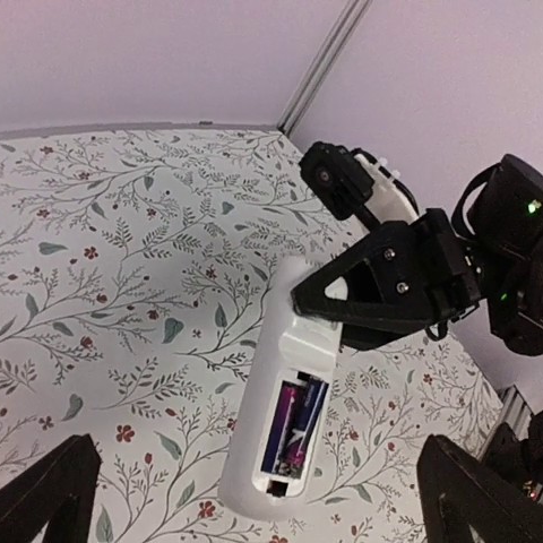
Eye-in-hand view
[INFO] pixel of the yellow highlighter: Not in this picture.
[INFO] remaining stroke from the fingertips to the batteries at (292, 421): 6.4 cm.
